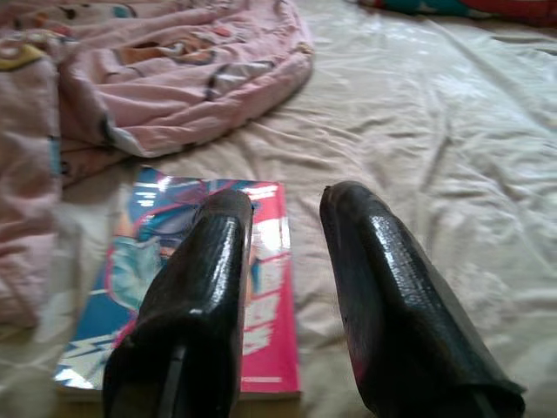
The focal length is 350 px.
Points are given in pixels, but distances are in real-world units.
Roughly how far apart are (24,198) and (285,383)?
23.7 cm

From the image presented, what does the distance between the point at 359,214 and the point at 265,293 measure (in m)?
0.209

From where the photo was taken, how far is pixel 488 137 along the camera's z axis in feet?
1.582

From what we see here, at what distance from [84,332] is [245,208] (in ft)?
0.652

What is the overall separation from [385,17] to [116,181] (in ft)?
2.847

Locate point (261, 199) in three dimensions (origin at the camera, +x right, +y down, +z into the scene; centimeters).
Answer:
(-1.3, -0.5, 35.0)

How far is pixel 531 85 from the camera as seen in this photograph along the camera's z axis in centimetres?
62.6

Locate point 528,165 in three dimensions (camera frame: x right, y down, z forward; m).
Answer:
(0.325, -0.049, 0.434)

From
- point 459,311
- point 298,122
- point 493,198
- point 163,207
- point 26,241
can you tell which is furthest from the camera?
point 298,122

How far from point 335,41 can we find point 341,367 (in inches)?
27.82

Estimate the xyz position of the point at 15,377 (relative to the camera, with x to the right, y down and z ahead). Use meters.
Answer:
(-0.166, 0.111, 0.225)

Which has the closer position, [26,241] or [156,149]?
[26,241]

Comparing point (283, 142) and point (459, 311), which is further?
point (283, 142)

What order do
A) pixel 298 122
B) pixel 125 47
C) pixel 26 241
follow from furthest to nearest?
pixel 125 47
pixel 298 122
pixel 26 241

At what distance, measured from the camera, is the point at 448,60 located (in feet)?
2.323

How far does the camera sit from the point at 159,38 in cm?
62.8

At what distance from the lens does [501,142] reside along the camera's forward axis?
474mm

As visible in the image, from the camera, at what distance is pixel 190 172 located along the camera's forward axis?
0.387m

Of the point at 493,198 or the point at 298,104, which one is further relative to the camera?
the point at 298,104

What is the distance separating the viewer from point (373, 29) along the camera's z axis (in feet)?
2.759

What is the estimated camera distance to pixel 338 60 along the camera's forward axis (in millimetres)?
670

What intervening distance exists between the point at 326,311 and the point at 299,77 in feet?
1.316

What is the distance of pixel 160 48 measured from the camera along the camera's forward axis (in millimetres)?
549
